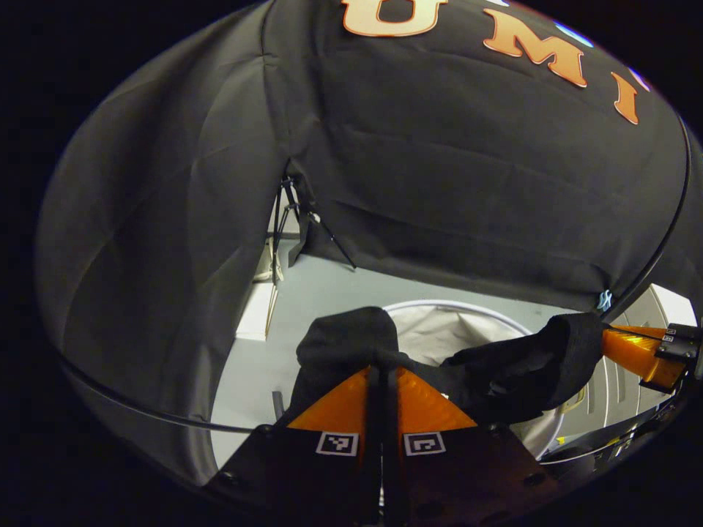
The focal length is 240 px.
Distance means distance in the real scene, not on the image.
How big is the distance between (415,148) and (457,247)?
464 millimetres

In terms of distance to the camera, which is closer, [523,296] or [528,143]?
[528,143]

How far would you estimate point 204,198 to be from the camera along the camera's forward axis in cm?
55.6

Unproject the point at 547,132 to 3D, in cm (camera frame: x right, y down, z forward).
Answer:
(56.9, -46.8, 40.5)

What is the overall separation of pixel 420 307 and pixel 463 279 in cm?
70.9

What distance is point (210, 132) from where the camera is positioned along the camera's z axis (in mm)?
454

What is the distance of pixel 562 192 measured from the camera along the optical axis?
0.520 metres

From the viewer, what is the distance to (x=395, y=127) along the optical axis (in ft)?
1.895

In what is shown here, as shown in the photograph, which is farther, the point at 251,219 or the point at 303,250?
the point at 303,250

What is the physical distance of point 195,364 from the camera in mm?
567

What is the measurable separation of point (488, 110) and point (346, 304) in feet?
2.964

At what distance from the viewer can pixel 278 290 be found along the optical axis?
92.6cm

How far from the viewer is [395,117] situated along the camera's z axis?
0.549 meters

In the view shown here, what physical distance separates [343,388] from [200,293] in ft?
2.288

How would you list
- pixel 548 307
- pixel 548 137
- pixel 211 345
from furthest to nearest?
pixel 548 307 > pixel 211 345 > pixel 548 137

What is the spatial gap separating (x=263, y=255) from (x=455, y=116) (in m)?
0.870

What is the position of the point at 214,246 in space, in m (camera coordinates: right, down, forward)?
(-0.435, -0.062, 0.650)

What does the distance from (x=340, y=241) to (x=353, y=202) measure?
211 millimetres

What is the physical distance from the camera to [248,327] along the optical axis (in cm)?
77.9

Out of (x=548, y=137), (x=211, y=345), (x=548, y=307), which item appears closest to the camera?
(x=548, y=137)

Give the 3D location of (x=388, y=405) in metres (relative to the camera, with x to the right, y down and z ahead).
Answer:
(0.016, 0.080, 0.095)

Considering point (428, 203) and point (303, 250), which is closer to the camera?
point (428, 203)

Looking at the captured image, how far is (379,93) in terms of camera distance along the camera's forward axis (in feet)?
1.611
